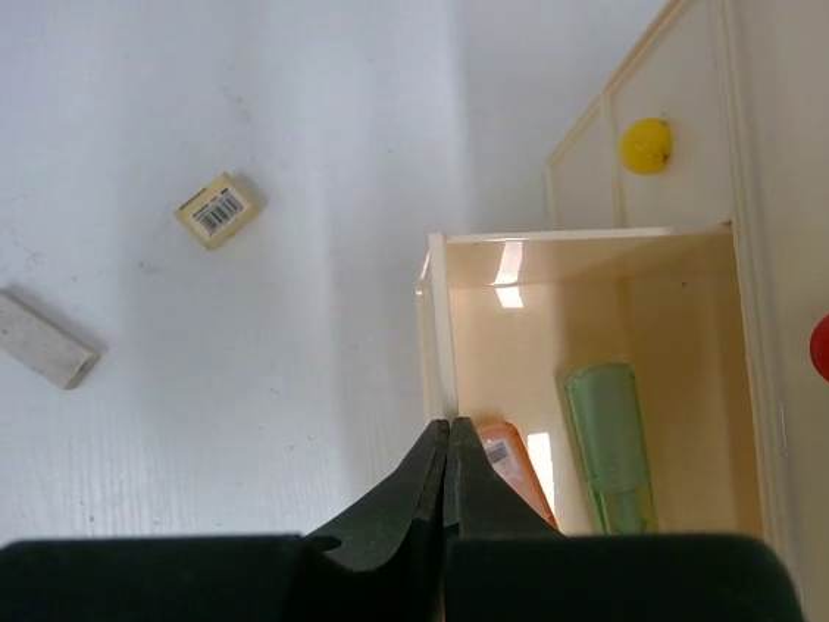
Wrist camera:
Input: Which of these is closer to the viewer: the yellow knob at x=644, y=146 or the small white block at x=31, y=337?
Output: yellow knob
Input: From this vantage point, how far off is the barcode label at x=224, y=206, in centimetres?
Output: 27.8
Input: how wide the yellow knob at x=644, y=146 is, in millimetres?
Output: 17
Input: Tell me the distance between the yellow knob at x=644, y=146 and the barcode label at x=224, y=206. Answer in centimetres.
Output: 19.5
